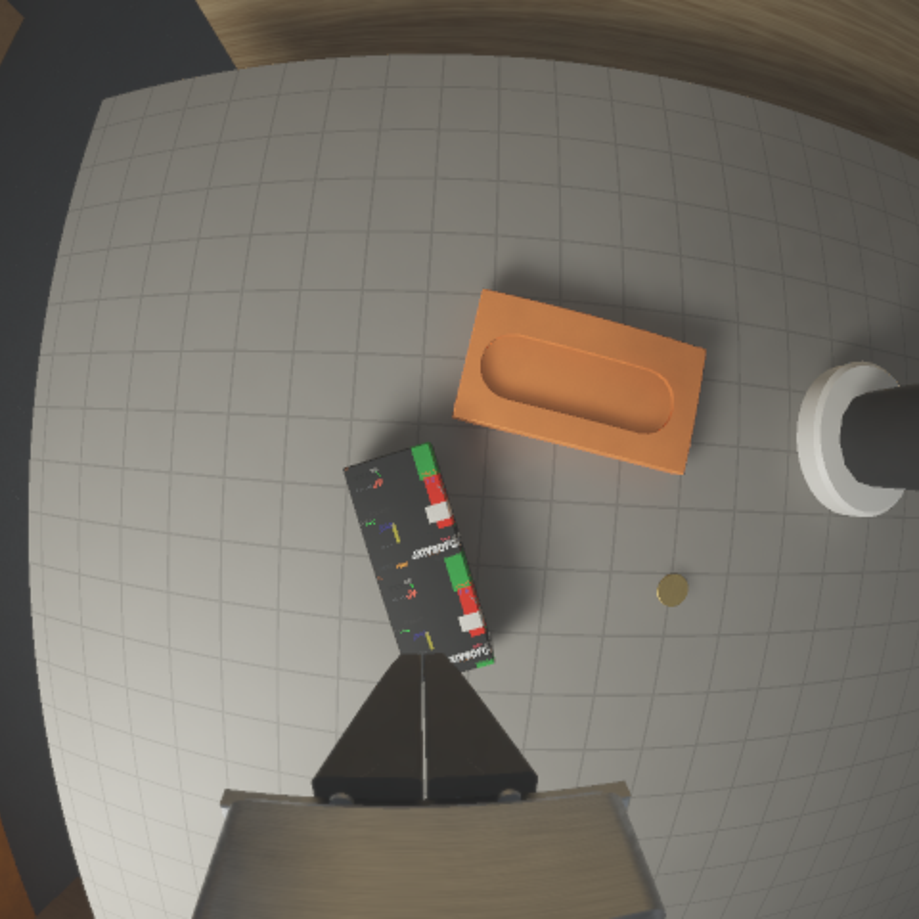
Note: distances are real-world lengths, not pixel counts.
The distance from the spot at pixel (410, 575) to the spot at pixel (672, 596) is 140 millimetres.
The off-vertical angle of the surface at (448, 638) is 90°.
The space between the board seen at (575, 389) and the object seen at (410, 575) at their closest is 16 millimetres.
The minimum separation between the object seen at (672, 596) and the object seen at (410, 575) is 91 millimetres.
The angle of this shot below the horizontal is 89°.
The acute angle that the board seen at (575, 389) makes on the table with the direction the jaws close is 15°.
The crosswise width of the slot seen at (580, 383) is 33 millimetres.
